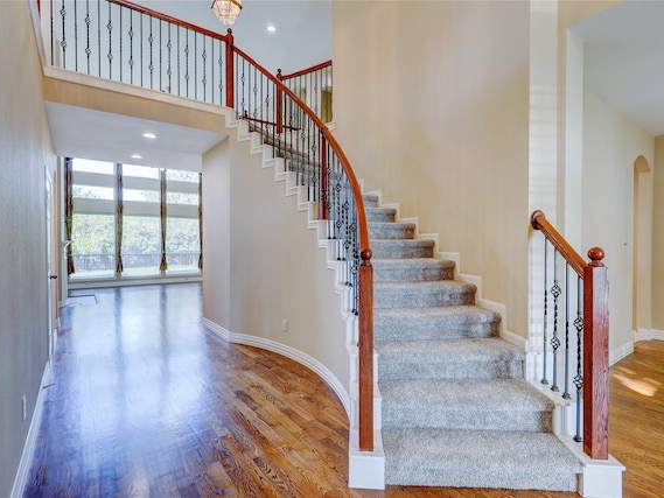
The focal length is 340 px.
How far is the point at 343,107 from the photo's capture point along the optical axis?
5132 millimetres

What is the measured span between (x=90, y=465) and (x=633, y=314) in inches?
247

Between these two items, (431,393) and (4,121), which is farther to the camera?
(431,393)

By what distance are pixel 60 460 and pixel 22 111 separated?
2.25m

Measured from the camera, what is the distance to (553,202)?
103 inches

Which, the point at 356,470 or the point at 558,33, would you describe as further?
the point at 558,33

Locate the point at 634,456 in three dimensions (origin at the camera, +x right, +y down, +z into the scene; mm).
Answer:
(1922, 1321, 2199)

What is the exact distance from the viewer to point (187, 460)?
2120mm

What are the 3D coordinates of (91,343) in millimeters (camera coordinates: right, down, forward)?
(-3160, 1243, 4458)

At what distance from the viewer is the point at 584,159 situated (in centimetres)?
356

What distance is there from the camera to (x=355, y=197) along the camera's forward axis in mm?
2522

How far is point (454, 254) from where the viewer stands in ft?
11.2

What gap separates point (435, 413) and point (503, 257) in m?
1.39

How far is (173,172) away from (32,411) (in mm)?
9428

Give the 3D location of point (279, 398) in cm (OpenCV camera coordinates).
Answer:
(-45, 129, 295)

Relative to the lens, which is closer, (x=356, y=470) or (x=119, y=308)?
(x=356, y=470)

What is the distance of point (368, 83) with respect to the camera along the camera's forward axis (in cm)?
465

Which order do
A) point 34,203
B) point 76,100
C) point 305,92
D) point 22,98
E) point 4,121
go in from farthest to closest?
1. point 305,92
2. point 76,100
3. point 34,203
4. point 22,98
5. point 4,121

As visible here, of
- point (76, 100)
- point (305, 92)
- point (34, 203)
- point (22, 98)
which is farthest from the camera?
point (305, 92)

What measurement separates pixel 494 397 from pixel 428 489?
728 millimetres

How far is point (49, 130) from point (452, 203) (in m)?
4.90

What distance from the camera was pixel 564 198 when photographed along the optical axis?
2.58 meters

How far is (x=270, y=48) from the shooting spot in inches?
284
